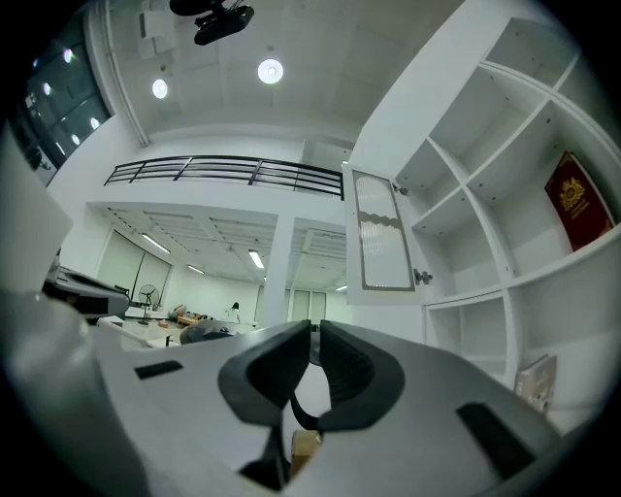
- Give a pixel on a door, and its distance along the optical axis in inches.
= column 380, row 233, 21in
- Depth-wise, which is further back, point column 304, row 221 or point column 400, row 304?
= point column 304, row 221
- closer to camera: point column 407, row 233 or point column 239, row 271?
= point column 407, row 233
